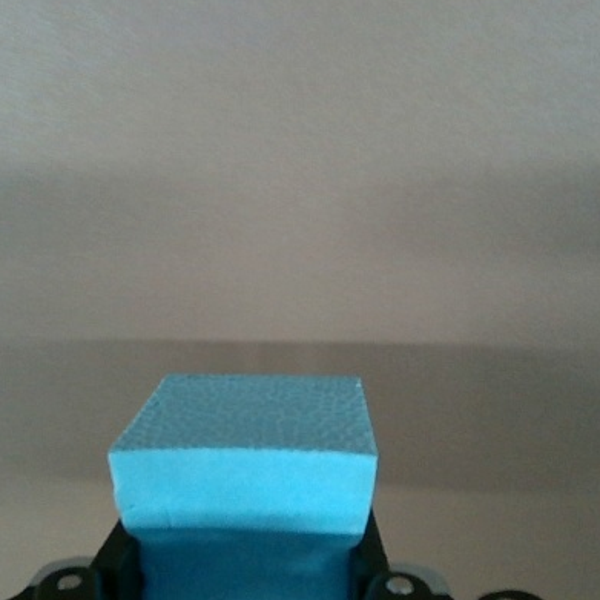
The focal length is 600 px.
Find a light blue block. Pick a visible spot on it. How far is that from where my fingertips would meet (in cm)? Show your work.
Where the fingertips would meet: pixel (250, 550), depth ≈ 16.4 cm
Light blue block: pixel (243, 473), depth ≈ 12.7 cm
Forward = object depth − fingertip depth = 12.7 − 16.4 = -3.7 cm
Right of the fingertips ≈ 0.1 cm
Down from the fingertips ≈ -3.1 cm
Distance = √(forward² + right² + down²) = √((-3.7)² + 0.1² + (-3.1)²) = 4.8 cm
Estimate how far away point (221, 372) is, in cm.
24.4
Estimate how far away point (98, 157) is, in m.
0.22
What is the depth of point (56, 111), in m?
0.21
